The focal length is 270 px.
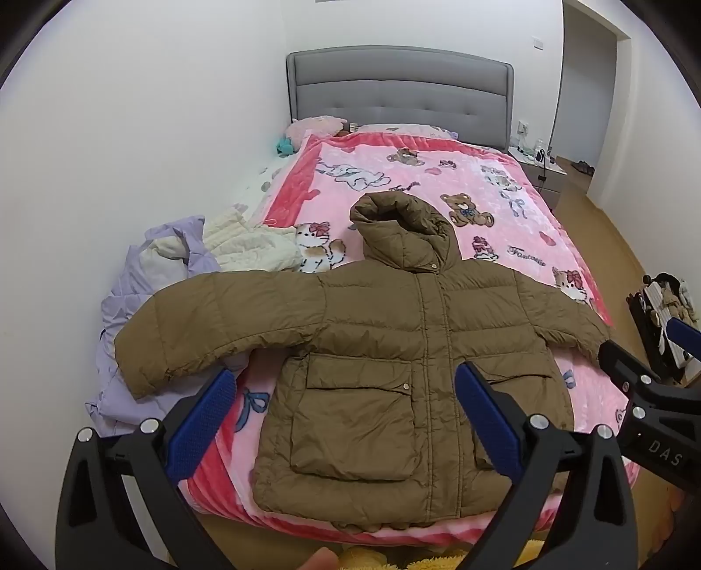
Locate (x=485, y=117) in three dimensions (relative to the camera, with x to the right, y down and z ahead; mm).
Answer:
(933, -1201, 1359)

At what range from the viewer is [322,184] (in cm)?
105.3

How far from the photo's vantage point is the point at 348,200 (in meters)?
0.964

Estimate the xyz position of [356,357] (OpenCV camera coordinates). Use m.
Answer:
(0.017, 0.116, 0.494)

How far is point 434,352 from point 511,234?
1.944 feet

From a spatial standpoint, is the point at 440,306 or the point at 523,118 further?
the point at 523,118

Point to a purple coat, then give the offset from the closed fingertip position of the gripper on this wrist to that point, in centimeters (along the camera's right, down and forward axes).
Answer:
[132, 307], offset (-45.5, -0.8, 30.4)

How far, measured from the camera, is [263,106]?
3.903 ft

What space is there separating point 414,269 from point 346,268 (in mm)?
165

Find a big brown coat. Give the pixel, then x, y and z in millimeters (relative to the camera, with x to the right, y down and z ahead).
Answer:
(394, 351), at (89, 107, 498)

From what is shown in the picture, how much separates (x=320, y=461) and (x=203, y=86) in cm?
121.2

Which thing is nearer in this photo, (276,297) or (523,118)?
(276,297)

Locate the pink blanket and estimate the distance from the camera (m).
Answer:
(394,176), 1.088 m

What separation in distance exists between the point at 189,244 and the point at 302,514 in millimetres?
557

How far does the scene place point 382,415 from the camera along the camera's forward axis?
0.410 metres

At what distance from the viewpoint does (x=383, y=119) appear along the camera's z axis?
1.504 metres

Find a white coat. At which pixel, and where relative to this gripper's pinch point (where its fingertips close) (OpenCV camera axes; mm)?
[250, 246], offset (-281, -175, 605)

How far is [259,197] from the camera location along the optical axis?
3.686 feet

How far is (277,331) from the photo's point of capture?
43.8 cm

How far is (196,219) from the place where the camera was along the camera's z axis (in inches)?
23.20

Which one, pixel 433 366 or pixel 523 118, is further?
pixel 523 118
